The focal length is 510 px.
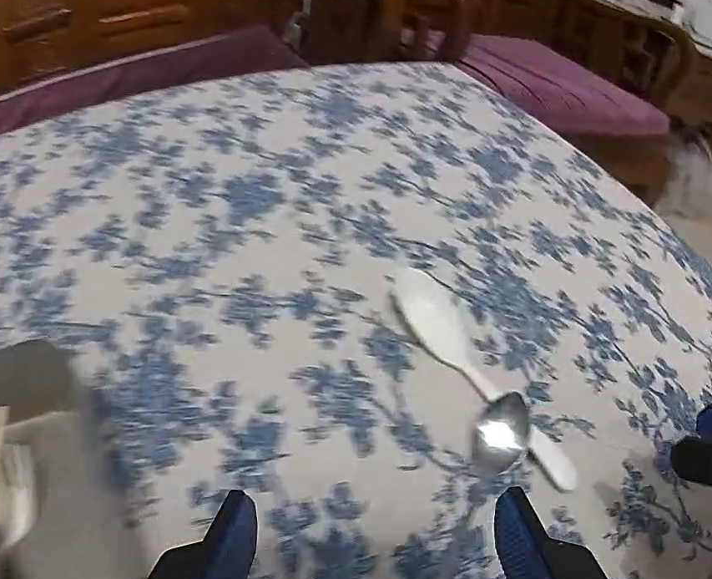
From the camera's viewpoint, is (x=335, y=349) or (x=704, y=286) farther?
(x=704, y=286)

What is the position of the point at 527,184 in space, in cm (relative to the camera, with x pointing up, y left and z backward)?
(10.1, -15.6, -45.0)

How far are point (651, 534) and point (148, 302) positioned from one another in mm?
317

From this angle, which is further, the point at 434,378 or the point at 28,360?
the point at 434,378

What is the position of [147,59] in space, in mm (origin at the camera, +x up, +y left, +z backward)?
(511, 448, -972)

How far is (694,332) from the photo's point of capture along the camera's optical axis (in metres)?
0.327

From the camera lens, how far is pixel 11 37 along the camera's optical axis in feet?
2.839

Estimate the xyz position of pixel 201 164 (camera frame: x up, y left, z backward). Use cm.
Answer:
(11.2, 13.3, -42.5)

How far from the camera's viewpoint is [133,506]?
20.5 centimetres

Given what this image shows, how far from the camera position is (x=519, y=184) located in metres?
0.447

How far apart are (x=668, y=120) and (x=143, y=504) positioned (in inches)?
49.39

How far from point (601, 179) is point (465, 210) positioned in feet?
0.634

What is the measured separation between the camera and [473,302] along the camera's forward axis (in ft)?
1.060

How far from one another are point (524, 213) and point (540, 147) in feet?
0.501

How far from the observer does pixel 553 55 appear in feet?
4.064

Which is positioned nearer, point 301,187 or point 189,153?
point 301,187

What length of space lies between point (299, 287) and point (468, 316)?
0.107m

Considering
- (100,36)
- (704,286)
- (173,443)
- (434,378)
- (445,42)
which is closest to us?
(173,443)

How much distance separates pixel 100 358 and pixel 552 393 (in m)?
0.260

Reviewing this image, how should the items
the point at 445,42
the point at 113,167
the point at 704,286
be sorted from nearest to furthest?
the point at 704,286
the point at 113,167
the point at 445,42

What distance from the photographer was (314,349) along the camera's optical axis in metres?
0.283

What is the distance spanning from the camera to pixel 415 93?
0.589 m

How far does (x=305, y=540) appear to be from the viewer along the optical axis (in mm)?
202
